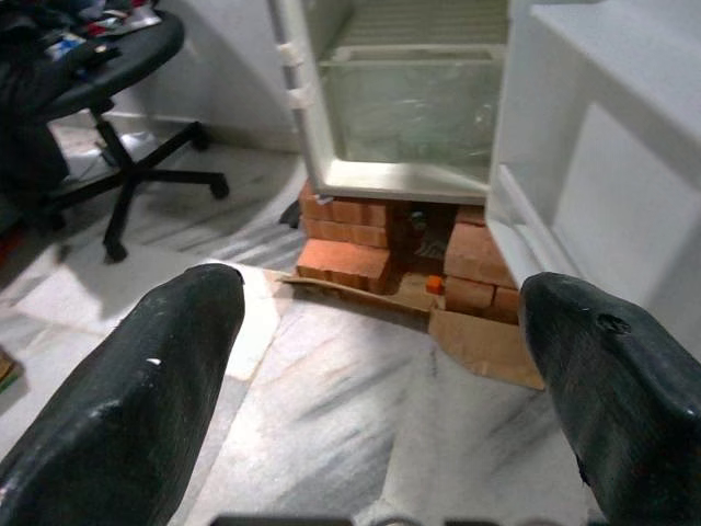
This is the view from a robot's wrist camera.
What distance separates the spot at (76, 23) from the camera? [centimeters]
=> 94.1 cm
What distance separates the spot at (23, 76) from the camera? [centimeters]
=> 85.1 cm
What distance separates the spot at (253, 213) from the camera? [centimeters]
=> 124.5 cm
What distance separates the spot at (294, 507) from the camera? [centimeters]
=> 72.9 cm
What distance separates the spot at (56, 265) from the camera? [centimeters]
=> 120.5 cm
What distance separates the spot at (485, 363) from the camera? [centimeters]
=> 84.6 cm
